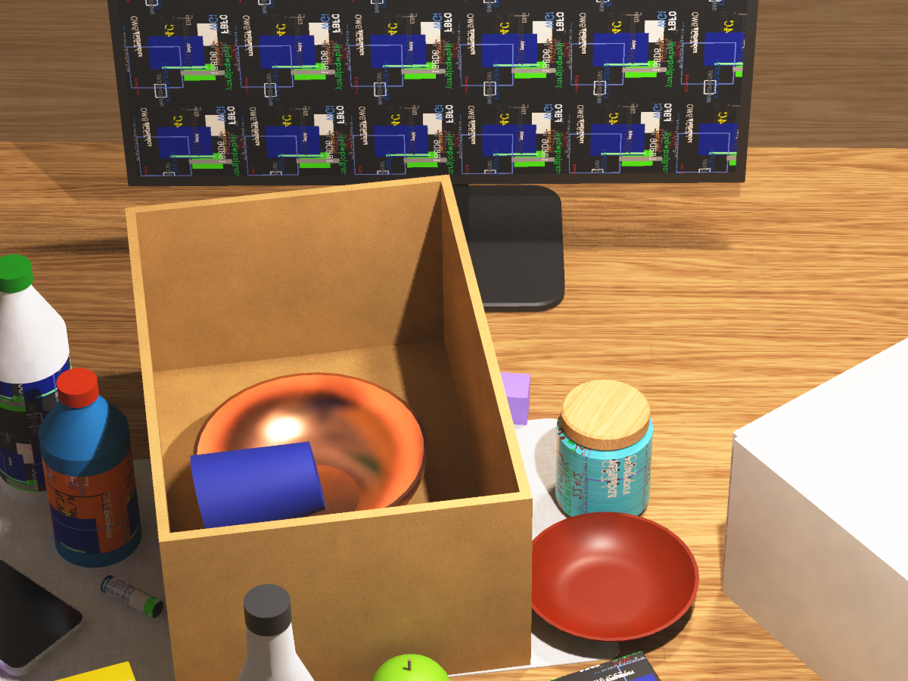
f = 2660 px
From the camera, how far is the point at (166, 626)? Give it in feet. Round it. 7
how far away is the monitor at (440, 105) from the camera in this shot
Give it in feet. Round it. 7
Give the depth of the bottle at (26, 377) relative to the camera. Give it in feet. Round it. 7
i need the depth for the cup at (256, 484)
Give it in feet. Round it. 6
